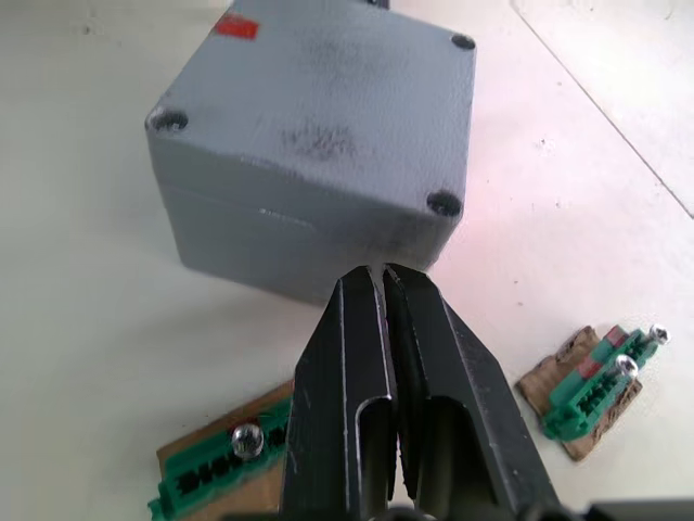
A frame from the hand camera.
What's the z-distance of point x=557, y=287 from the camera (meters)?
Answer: about 0.160 m
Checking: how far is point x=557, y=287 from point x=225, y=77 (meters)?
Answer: about 0.136 m
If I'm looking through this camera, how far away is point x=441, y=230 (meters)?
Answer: about 0.096 m
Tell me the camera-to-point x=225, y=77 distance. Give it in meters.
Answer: about 0.104 m
